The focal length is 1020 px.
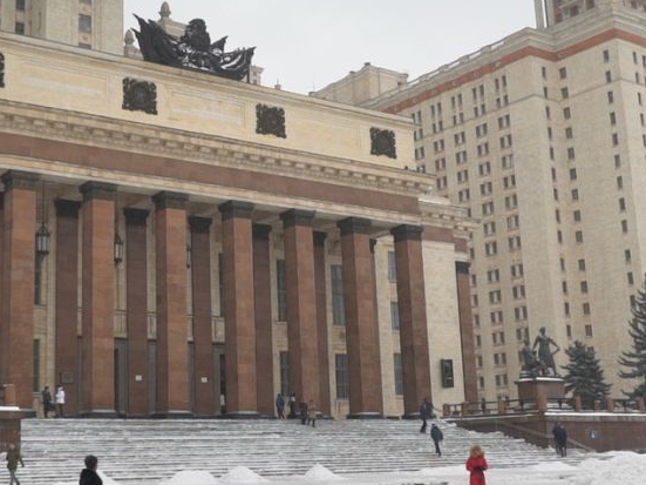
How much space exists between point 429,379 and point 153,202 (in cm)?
1694

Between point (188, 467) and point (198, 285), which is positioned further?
point (198, 285)

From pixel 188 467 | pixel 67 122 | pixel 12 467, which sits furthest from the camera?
pixel 67 122

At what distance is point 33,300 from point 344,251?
17.5m

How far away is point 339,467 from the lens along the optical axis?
3810 centimetres

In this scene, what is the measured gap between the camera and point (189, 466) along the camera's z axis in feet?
117

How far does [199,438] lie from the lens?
39.5 meters

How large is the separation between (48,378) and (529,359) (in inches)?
884

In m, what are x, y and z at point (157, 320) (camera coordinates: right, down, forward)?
(-7.51, 3.53, 46.05)

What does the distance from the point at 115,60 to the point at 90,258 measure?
964 centimetres

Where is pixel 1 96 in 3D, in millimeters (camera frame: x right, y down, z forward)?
(-13811, -6288, 42824)

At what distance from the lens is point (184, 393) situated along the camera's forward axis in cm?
4466

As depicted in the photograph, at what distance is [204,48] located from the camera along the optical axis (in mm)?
50687

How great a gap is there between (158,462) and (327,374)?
19.7 metres

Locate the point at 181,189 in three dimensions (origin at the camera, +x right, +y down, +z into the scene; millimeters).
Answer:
(-6543, -2442, 46892)

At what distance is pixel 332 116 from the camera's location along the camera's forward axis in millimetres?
54577

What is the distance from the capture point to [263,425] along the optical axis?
144 feet

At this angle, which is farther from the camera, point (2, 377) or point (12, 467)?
point (2, 377)

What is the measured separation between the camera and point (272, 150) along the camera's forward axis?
49675 mm

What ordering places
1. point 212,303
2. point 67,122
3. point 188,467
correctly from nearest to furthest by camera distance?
1. point 188,467
2. point 67,122
3. point 212,303

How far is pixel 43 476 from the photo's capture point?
31619 mm

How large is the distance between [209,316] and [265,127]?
990cm

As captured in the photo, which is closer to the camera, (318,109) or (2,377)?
(2,377)
